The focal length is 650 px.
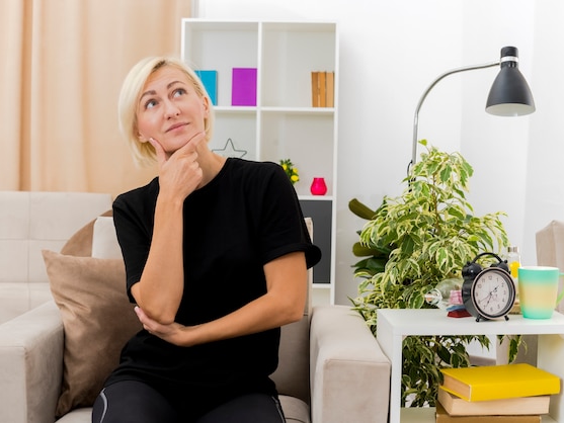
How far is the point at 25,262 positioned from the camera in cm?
338

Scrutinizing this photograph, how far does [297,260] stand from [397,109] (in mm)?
2472

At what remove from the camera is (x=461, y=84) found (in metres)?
3.67

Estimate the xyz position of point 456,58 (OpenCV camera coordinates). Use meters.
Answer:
(0.98, -0.86, 3.67)

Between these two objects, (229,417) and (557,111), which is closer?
(229,417)

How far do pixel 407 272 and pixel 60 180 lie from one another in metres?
2.48

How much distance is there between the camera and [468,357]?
2.02 m

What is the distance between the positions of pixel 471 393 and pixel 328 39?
8.69 ft

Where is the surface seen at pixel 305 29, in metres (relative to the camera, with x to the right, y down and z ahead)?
(0.13, -1.01, 3.62)

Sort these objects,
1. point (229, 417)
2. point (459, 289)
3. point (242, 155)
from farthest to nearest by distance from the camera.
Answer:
point (242, 155) > point (459, 289) > point (229, 417)

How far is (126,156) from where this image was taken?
3.74 metres

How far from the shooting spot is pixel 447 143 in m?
3.69

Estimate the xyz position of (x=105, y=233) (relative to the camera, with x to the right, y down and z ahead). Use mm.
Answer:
(-516, 64, 1910)

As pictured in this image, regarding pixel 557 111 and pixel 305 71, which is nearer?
pixel 557 111

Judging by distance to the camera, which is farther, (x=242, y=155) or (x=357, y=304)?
(x=242, y=155)

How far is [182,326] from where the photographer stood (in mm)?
1368

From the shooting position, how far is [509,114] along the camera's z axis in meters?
2.32

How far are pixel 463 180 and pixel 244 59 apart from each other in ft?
7.06

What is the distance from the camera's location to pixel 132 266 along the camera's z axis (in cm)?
144

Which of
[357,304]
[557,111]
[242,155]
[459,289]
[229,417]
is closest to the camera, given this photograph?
[229,417]

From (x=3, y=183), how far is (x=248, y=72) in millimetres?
1521

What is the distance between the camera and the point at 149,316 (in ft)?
4.47

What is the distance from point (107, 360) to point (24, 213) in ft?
6.70
